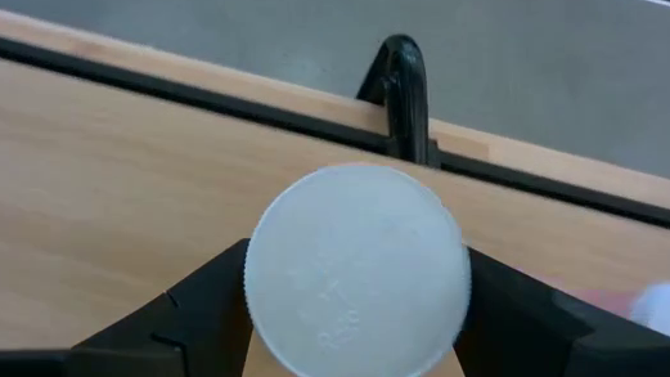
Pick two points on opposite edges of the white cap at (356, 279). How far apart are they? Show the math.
Real span: about 4.6 cm
Endpoints: (244, 279), (470, 279)
Span in pixels = 470 - 244 = 226 px
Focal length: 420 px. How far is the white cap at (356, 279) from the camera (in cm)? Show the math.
Distance = focal length * real span / span in pixels = 420 * 4.6 / 226 = 8.5 cm
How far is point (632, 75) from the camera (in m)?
1.247
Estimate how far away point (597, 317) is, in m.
0.065
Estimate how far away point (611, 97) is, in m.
1.220
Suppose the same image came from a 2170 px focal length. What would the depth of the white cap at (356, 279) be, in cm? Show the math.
Distance = focal length * real span / span in pixels = 2170 * 4.6 / 226 = 44.2 cm
